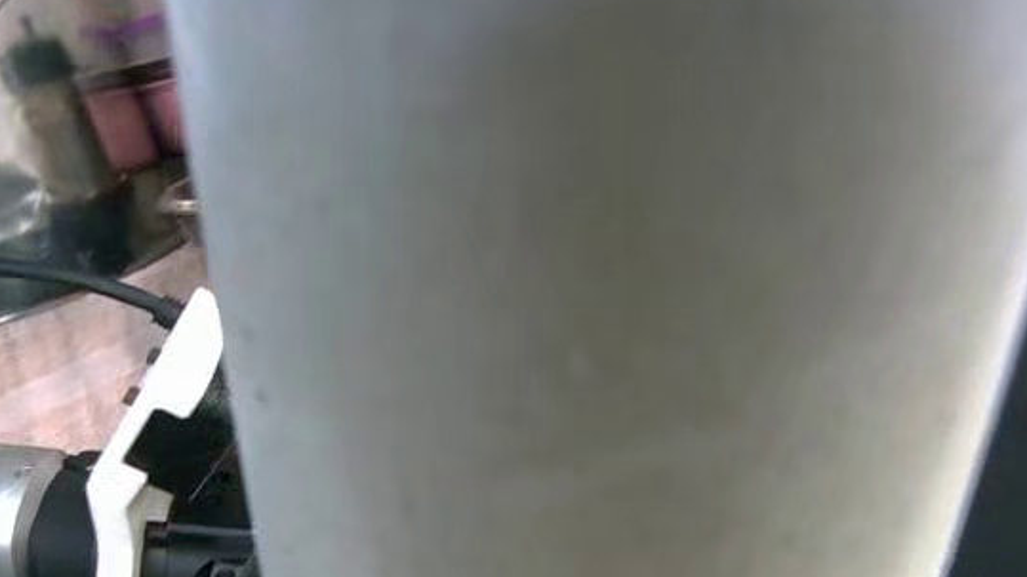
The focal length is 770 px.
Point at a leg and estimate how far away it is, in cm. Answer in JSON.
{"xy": [604, 360], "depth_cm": 4.9}
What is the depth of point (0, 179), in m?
0.801
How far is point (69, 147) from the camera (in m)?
0.853
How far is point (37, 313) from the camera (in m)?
0.834
